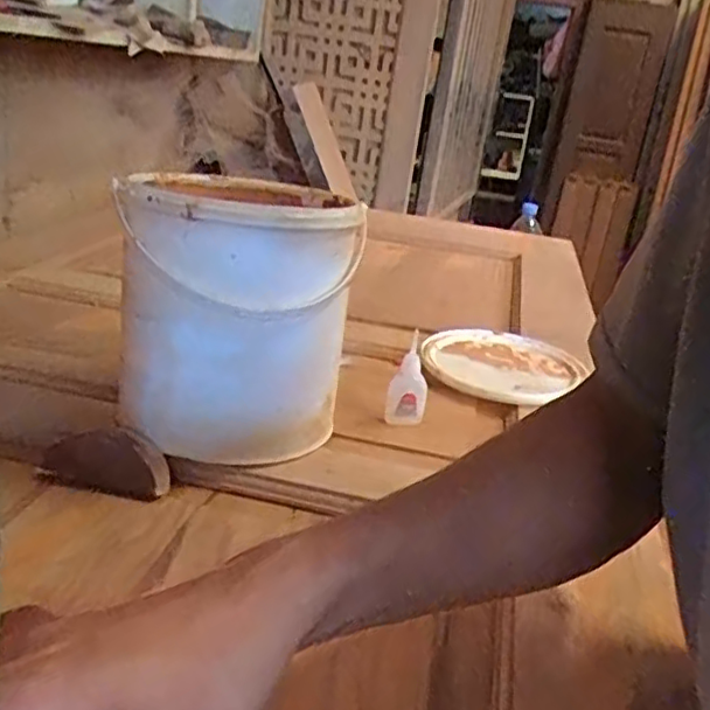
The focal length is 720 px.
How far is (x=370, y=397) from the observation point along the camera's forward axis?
716mm

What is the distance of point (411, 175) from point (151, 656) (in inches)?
75.80

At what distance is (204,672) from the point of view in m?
0.230

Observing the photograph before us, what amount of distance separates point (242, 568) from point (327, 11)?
1.966 metres

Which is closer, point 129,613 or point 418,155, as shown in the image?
point 129,613

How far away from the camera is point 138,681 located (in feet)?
0.739

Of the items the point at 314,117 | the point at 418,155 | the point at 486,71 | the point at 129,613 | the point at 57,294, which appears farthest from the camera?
the point at 486,71

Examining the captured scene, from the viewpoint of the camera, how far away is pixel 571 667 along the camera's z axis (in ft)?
1.274

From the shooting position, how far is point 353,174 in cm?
199.0

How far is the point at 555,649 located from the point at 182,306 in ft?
1.034

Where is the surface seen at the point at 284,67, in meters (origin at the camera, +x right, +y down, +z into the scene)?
(-0.199, -0.810, 2.037)

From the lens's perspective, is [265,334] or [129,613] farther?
[265,334]

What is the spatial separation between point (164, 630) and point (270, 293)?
0.281 m

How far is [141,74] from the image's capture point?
4.668 ft

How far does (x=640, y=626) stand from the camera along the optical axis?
1.392 feet

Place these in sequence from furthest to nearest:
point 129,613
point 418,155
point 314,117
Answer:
point 418,155 → point 314,117 → point 129,613

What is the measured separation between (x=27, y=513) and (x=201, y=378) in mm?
141

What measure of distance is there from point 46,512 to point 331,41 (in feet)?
5.849

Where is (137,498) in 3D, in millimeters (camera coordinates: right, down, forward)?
(-151, 99, 501)

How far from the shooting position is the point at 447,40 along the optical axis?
2036 millimetres

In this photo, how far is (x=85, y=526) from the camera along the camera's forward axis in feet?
1.517

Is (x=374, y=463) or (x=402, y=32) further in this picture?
(x=402, y=32)

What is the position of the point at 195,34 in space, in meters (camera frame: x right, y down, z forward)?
(-0.304, -0.611, 1.380)
